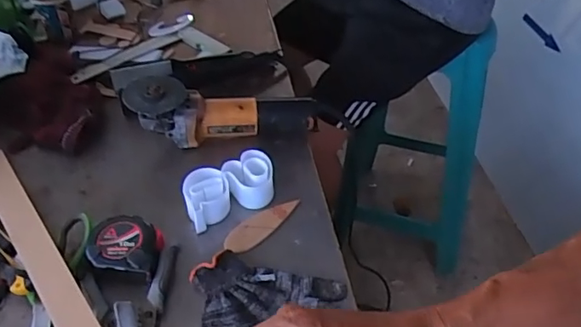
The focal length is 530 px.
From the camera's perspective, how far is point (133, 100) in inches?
28.78

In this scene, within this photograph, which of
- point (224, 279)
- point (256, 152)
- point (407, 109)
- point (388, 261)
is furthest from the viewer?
point (407, 109)

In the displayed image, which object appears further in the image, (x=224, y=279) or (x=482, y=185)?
(x=482, y=185)

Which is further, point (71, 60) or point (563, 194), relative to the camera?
point (563, 194)

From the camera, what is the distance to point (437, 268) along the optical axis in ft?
4.94

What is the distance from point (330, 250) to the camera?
0.66m

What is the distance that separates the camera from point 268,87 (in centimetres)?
96.3

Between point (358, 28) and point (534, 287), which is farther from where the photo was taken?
point (358, 28)

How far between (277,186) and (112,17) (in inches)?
22.04

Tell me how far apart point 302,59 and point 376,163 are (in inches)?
21.25

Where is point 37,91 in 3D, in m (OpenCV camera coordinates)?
(-0.402, -0.114, 0.836)

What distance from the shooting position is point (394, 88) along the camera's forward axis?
1084 mm

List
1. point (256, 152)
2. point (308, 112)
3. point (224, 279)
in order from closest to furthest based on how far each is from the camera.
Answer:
point (224, 279), point (256, 152), point (308, 112)

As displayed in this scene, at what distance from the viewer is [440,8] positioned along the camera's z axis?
1017 millimetres

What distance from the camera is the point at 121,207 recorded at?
0.74 m

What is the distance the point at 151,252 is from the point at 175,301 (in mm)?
64

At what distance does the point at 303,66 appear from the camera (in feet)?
4.71

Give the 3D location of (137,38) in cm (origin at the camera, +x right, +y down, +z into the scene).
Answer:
(-28.4, -23.2, 98.0)

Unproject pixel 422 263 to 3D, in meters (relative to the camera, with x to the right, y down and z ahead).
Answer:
(0.410, 0.312, 1.643)

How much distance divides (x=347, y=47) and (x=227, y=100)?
42.4cm

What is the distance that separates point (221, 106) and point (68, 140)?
235mm

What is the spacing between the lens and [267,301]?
1.954ft

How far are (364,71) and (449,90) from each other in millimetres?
318
